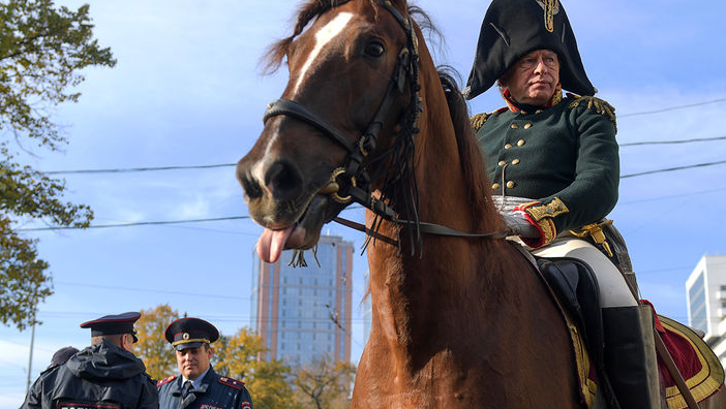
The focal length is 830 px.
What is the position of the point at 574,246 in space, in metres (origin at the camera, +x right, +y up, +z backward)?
(1.16, -0.23, -4.53)

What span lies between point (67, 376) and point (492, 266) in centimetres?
363

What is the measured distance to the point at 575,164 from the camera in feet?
15.3

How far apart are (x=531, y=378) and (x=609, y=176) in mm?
1363

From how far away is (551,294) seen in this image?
392 centimetres

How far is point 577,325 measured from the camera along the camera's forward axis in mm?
3958

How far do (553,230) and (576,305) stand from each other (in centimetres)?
38

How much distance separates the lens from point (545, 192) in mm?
4617

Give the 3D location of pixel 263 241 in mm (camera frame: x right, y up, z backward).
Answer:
(-350, -129, -2898)

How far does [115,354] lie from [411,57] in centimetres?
366

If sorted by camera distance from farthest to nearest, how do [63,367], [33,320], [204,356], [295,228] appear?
[33,320] → [204,356] → [63,367] → [295,228]

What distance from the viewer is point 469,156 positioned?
12.4 ft

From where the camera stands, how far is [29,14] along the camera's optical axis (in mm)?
17036

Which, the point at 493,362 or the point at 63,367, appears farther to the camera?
the point at 63,367

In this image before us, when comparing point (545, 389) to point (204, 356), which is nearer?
point (545, 389)

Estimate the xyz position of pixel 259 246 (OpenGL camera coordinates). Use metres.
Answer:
(-0.37, -0.15, -2.91)

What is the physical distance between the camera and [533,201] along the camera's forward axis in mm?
4189

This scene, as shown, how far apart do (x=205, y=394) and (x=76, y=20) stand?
12898 mm

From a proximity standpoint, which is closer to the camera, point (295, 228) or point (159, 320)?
point (295, 228)

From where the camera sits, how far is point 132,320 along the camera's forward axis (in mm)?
6540

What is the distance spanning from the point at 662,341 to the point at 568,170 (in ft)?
3.43

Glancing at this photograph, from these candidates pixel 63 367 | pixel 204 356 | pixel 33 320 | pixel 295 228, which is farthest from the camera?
pixel 33 320

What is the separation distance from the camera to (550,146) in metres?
4.65
